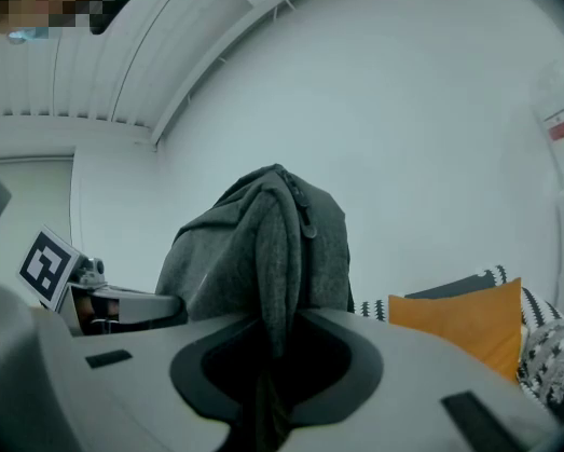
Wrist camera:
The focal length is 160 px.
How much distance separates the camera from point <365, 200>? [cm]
69.2 cm
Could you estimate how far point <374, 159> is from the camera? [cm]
64.7 cm
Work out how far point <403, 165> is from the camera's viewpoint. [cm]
58.7 cm
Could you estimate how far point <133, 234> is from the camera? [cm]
129.1 cm
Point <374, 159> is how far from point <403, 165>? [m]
0.130 m
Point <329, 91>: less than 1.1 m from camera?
Yes
